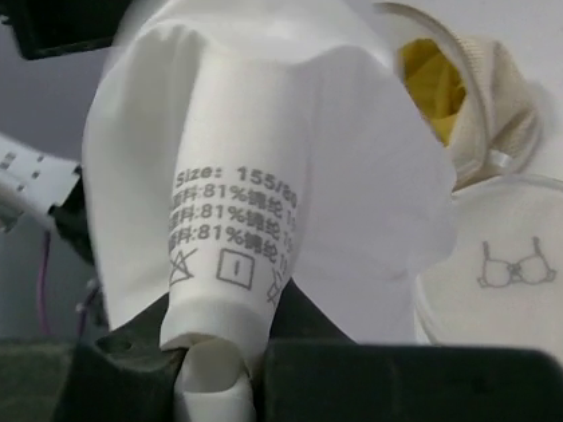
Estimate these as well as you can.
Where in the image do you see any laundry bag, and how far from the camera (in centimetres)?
[527, 272], 42 cm
